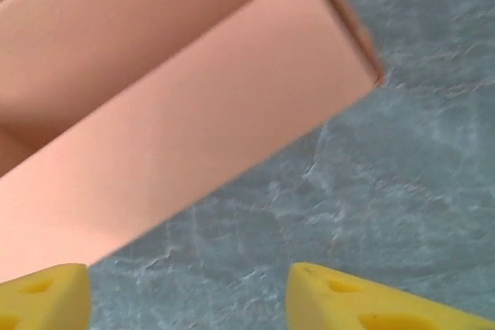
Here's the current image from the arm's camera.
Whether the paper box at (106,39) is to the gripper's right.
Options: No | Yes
No

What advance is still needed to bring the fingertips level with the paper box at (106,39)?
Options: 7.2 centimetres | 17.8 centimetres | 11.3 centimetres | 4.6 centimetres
11.3 centimetres

